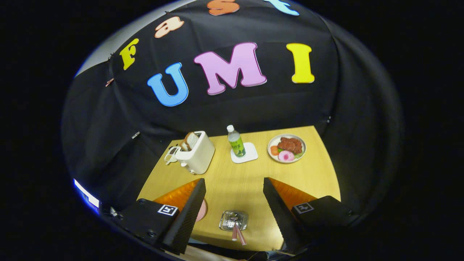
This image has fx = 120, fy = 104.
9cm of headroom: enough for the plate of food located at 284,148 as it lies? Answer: Yes
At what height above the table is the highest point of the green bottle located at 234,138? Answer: 20.4cm
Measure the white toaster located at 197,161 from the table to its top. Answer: 16.9cm
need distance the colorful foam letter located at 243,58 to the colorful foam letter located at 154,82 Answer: 62.3cm
